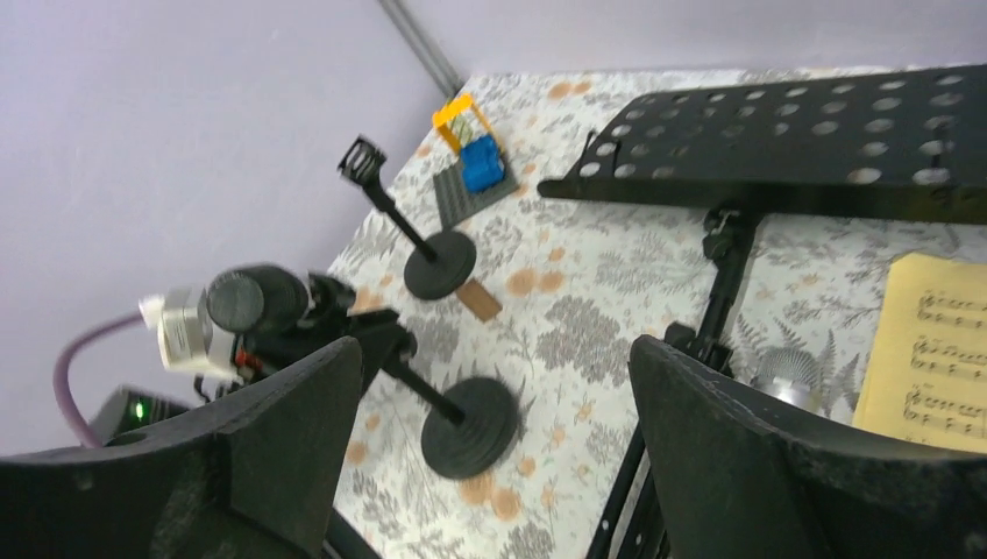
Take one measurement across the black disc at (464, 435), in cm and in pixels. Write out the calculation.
Physical size ≈ 11.2 cm
Endpoints: (436, 473), (503, 384)
Size in pixels = √((503 − 436)² + (473 − 384)²) = 111 px
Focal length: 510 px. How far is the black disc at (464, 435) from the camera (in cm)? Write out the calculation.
Distance = focal length × physical size ÷ size in pixels = 510 × 11.2 ÷ 111 = 51.5 cm
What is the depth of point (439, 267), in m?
0.68
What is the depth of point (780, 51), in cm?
58.9
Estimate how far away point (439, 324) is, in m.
0.65
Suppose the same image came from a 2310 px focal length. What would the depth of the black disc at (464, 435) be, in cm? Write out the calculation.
Distance = focal length × physical size ÷ size in pixels = 2310 × 11.2 ÷ 111 = 233.1 cm
